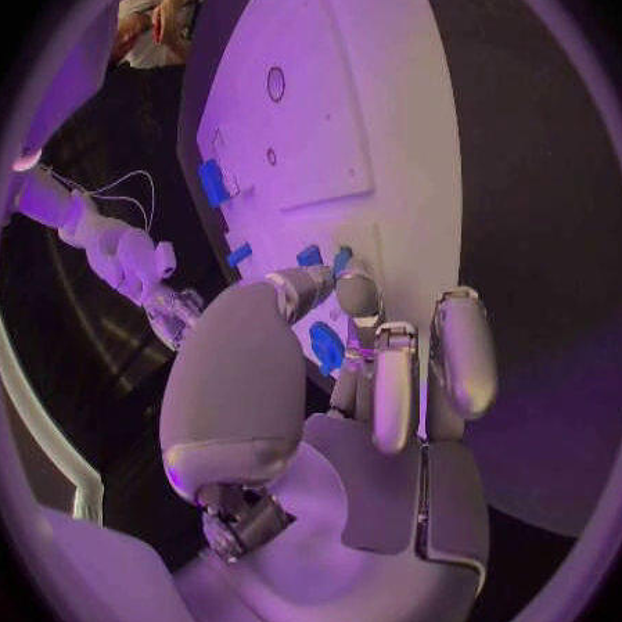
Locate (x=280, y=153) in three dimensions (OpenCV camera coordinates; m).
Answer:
(-0.027, -0.108, 0.138)

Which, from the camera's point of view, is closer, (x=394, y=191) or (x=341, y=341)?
(x=394, y=191)

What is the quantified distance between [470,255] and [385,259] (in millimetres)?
59

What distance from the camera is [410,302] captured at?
0.130 meters

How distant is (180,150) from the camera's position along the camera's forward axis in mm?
400

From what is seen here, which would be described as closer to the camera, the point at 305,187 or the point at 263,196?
the point at 305,187

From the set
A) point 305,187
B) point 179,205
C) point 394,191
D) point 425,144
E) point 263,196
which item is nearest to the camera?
point 425,144

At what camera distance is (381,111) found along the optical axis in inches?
3.09

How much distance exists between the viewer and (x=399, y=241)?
0.113 m

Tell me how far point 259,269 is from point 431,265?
0.854 feet

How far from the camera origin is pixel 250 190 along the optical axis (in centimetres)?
21.2

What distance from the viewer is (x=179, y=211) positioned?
21.85 inches

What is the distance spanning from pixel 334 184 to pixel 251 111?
11.0 centimetres

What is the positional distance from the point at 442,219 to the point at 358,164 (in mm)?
58

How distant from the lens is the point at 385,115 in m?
0.078

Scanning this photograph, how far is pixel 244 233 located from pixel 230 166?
0.345 ft

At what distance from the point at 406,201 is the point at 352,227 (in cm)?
4.4

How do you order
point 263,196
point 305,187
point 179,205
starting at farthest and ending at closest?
1. point 179,205
2. point 263,196
3. point 305,187

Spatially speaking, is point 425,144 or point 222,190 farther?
point 222,190

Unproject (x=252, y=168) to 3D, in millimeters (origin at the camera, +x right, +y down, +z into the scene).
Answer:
(-65, -126, 179)

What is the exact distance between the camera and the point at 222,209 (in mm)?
322

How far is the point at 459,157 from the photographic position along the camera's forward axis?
63mm

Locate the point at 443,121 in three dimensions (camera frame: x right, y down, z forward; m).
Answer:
(0.065, -0.076, 0.060)
